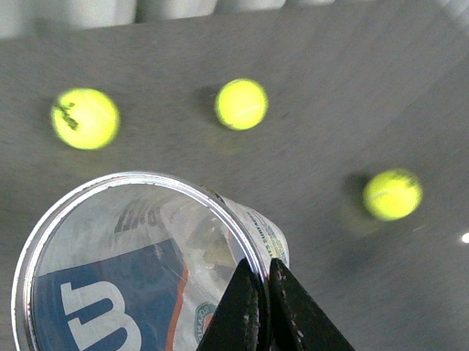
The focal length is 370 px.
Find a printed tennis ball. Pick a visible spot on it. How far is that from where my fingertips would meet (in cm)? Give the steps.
Where the fingertips would meet: pixel (255, 274), depth ≈ 10.2 cm
Printed tennis ball: pixel (84, 114), depth ≈ 39.0 cm
Ahead = object depth - fingertip depth = 39.0 - 10.2 = 28.8 cm
Right of the fingertips ≈ -15.8 cm
Down from the fingertips ≈ -11.0 cm
Distance = √(ahead² + right² + down²) = √(28.8² + (-15.8)² + (-11.0)²) = 34.6 cm
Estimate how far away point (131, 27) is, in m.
0.543
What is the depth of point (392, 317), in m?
0.456
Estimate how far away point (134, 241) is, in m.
0.151
